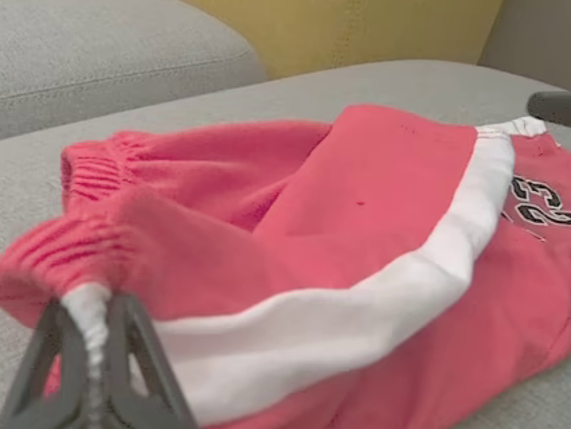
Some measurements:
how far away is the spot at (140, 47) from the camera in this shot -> 591 mm.
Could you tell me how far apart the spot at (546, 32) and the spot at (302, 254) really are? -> 809 mm.
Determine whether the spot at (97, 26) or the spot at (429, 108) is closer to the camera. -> The spot at (429, 108).
